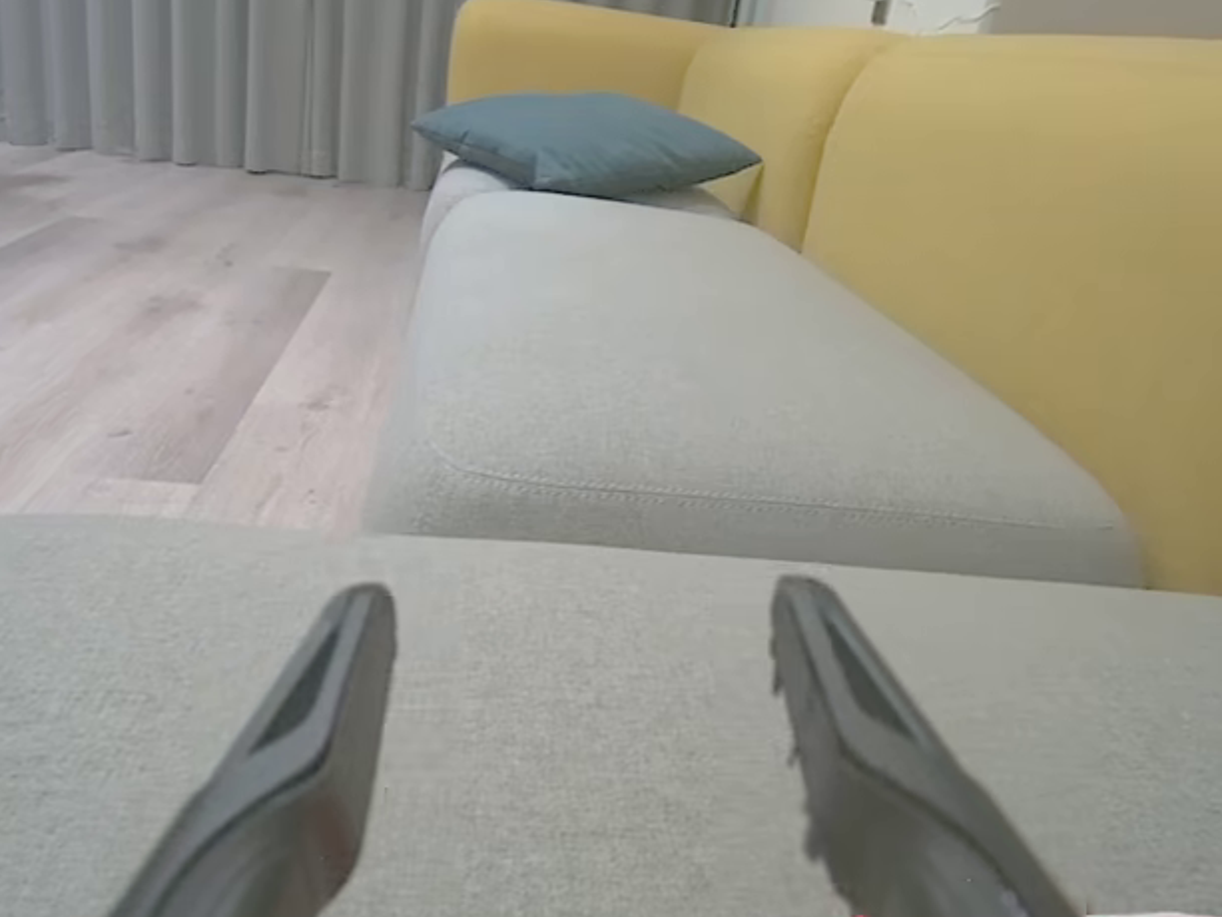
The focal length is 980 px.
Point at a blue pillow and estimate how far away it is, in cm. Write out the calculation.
Position in the image: (589, 142)
Opposite edges: (437, 144), (742, 144)
Size in the image = 742 - 437 = 305 px
Actual size ≈ 55.8 cm
Depth = focal length × actual size / size in the image = 980 × 55.8 / 305 = 179.3 cm
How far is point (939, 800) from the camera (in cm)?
7.4
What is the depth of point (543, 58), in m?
2.688
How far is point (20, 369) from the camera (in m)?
1.543
